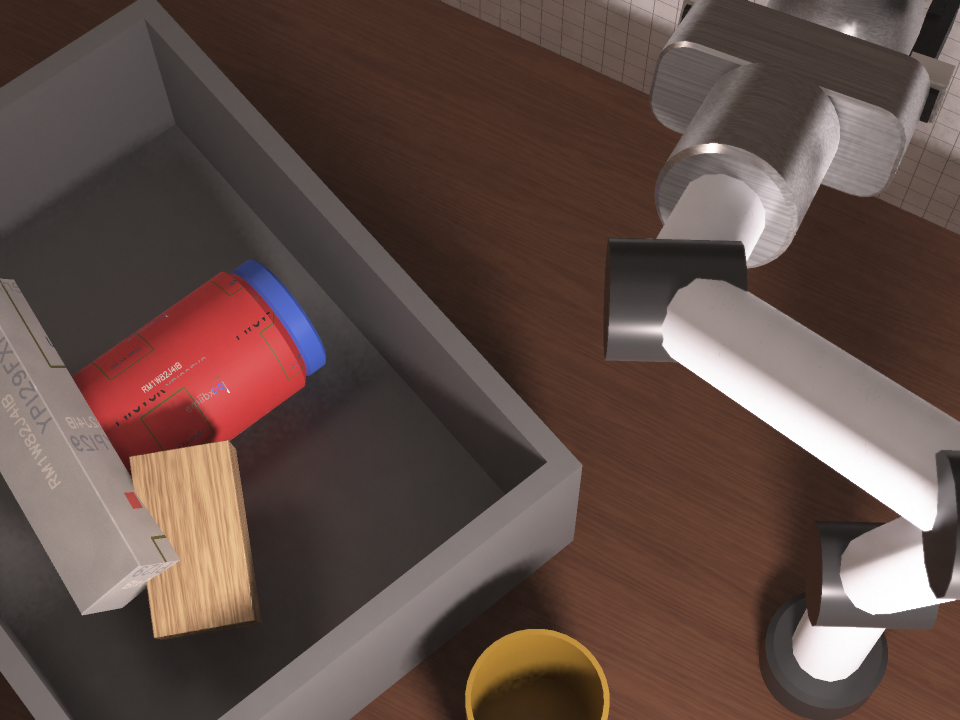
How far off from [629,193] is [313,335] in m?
0.245

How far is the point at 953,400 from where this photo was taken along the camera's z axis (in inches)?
43.03

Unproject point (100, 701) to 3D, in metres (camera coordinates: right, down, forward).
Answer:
(-0.216, 0.194, 1.014)

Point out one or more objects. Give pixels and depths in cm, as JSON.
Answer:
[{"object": "block", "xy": [200, 540], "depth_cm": 96.1}]

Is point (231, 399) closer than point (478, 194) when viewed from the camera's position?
Yes

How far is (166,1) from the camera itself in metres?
1.224

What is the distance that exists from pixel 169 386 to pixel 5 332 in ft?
0.316

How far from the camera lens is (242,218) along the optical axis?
45.19 inches

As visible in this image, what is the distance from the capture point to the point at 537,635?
94.2 centimetres

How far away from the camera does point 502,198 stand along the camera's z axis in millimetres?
1156

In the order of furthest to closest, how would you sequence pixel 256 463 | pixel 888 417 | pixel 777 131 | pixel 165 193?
pixel 165 193
pixel 256 463
pixel 777 131
pixel 888 417

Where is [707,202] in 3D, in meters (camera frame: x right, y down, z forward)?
(0.099, -0.069, 0.779)

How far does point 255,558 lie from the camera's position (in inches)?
41.34

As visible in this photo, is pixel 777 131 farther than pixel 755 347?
Yes

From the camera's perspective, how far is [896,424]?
647 millimetres

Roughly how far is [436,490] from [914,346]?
1.021 ft

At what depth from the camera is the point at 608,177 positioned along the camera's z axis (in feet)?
3.813

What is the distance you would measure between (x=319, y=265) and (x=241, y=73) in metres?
0.181
